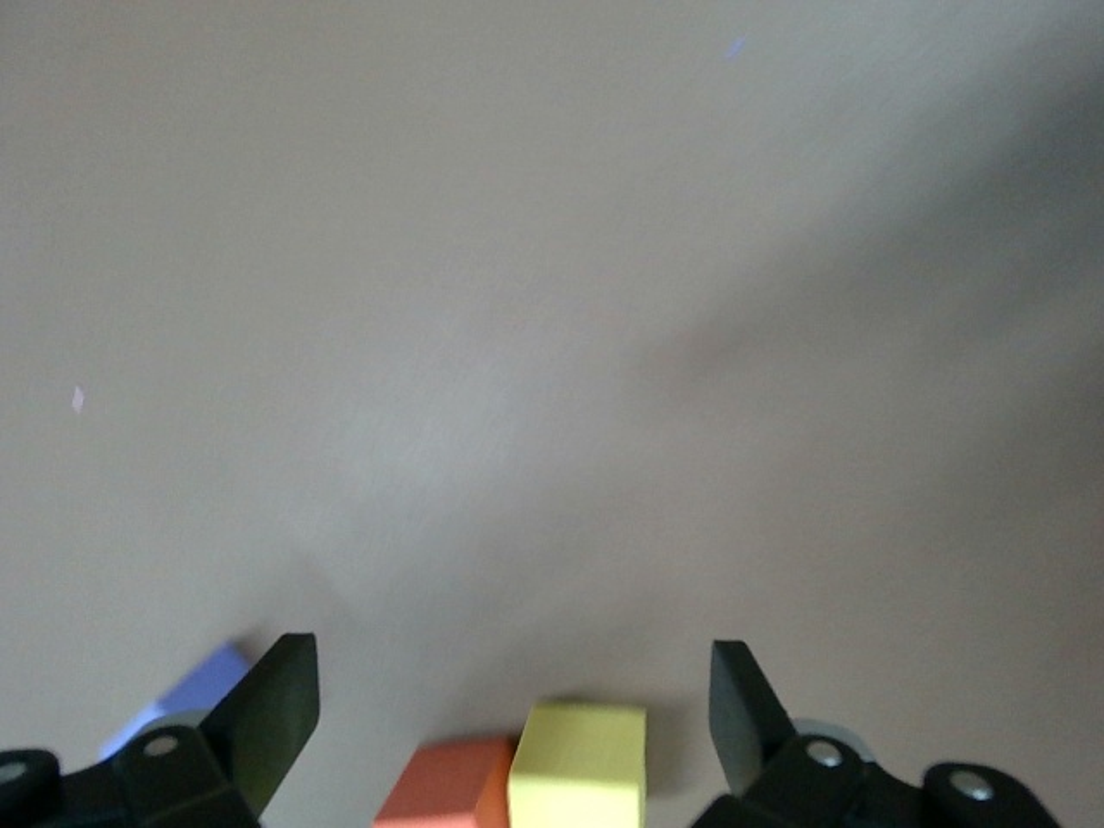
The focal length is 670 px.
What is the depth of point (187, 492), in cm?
39.2
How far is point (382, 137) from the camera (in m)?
0.325
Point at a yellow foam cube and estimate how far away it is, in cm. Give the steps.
Position in the image: (577, 775)
Opposite edges: (513, 764), (644, 766)
Size in pixels = √((644 − 513)² + (766 − 764)²) = 131 px
Physical size ≈ 6.5 cm
Depth = focal length × physical size ÷ size in pixels = 670 × 6.5 ÷ 131 = 33.2 cm
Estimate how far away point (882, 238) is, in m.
0.293
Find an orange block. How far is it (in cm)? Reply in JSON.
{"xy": [451, 785], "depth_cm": 36.1}
